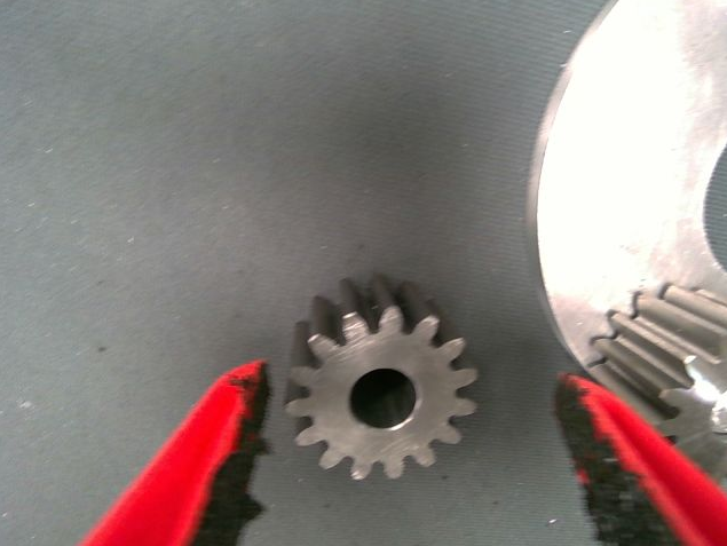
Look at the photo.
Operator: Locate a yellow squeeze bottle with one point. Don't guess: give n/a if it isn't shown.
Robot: n/a
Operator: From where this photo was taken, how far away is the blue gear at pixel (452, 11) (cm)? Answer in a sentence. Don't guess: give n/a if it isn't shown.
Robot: n/a
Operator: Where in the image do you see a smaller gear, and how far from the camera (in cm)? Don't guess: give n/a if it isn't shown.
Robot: (380, 393), 10.7 centimeters
